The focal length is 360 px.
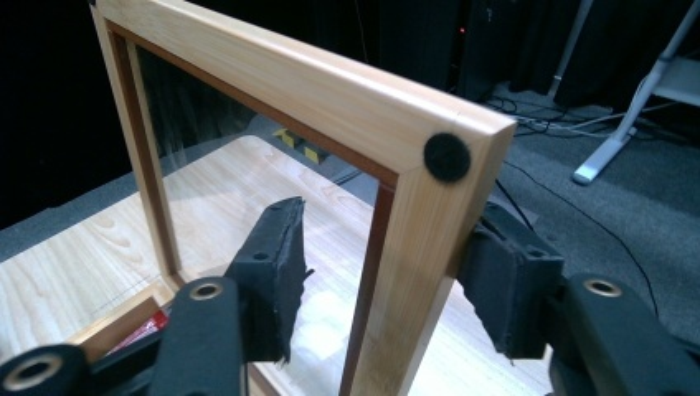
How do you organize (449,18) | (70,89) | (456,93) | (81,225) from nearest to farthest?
(81,225) < (70,89) < (449,18) < (456,93)

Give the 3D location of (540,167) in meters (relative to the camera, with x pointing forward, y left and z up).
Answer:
(1.496, -0.801, 0.127)

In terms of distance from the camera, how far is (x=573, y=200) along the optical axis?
1.351m

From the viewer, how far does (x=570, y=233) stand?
1.244 meters

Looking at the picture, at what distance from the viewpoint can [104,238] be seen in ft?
1.458

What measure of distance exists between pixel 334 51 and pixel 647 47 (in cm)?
131.7

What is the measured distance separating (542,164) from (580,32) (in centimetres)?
66.3

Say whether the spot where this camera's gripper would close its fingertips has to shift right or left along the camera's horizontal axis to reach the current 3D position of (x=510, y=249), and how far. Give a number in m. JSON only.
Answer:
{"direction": "right", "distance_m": 0.024}

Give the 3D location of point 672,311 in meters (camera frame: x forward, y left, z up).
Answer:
(1.030, -0.933, -0.327)

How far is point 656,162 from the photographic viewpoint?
148.9cm

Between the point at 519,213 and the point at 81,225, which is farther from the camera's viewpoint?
the point at 519,213

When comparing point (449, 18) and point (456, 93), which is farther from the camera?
point (456, 93)

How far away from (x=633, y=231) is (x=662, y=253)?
0.102m

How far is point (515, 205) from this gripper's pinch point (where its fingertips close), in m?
1.378

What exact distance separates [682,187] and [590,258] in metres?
0.593

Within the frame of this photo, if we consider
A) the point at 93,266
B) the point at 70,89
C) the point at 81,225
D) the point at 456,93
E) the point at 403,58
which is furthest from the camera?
the point at 456,93

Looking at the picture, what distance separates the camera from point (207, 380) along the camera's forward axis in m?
0.048

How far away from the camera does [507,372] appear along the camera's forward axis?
12.41 inches

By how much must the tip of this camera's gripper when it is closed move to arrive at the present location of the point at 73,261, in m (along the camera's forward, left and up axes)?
(0.307, 0.334, -0.069)

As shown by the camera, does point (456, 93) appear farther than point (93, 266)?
Yes

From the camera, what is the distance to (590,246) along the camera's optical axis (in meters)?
1.199

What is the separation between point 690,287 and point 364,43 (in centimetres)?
135.1

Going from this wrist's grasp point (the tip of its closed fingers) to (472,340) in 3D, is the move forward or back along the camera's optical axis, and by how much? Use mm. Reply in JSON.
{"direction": "forward", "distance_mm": 224}

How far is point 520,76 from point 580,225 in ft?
3.215

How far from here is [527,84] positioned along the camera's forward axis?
1943 millimetres

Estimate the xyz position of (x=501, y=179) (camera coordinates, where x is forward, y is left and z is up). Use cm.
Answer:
(146.0, -61.8, 7.7)

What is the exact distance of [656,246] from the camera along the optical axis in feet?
3.894
